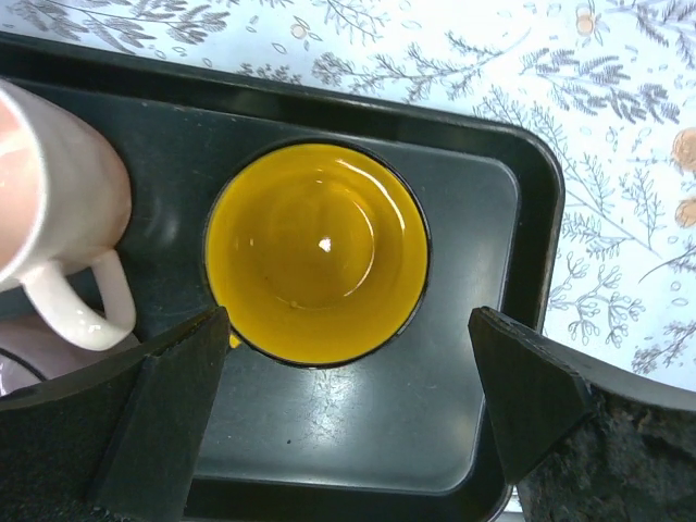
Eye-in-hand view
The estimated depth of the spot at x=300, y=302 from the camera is 19.5 cm.
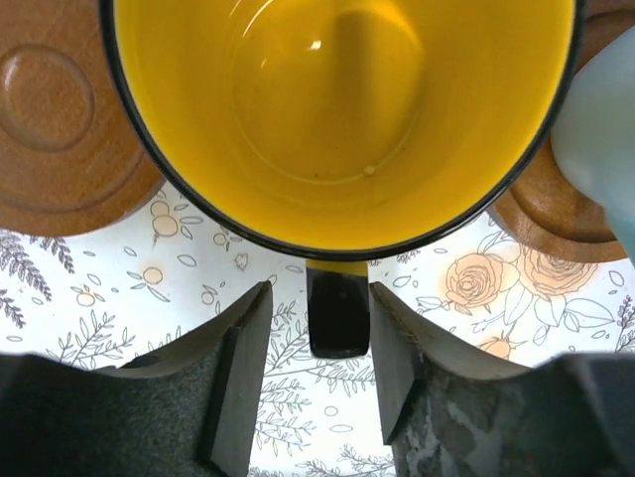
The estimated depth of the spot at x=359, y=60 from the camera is 14.9 cm.
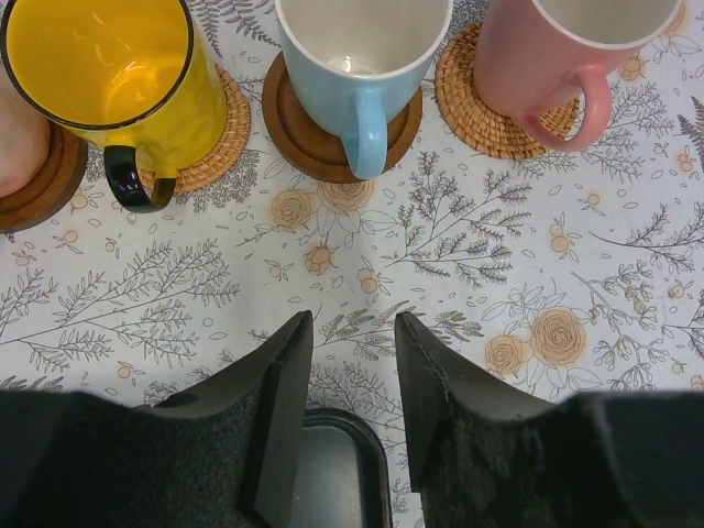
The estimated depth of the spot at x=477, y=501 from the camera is 6.0 cm.
